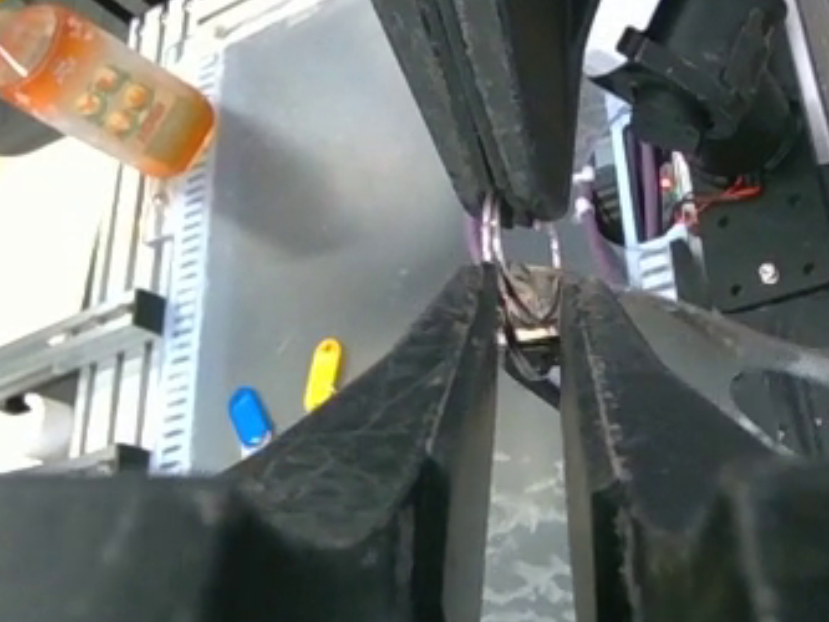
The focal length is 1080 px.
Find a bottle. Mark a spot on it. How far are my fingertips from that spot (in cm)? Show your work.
Where the fingertips would meet: pixel (525, 296), depth ~ 14.9 cm
Bottle: pixel (73, 75), depth ~ 75.0 cm
Forward = object depth - fingertip depth = 75.0 - 14.9 = 60.1 cm
Right of the fingertips ~ -32.8 cm
Down from the fingertips ~ -8.1 cm
Total distance = sqrt(forward**2 + right**2 + down**2) = sqrt(60.1**2 + (-32.8)**2 + (-8.1)**2) = 68.9 cm
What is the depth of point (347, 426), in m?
0.090
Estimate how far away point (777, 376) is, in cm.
53.8
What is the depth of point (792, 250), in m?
0.559
